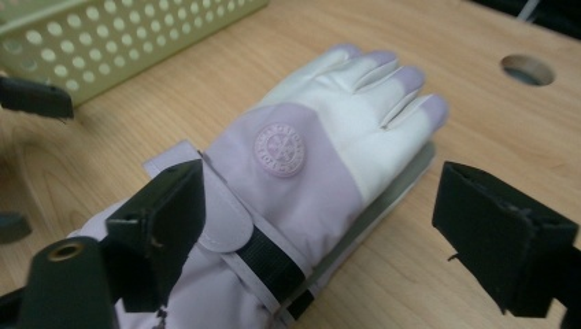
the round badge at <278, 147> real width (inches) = 1.0
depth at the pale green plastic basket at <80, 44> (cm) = 24.3
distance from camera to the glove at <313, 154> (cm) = 16.3
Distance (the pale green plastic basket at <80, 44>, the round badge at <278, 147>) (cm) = 20.9
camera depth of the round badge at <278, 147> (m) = 0.156
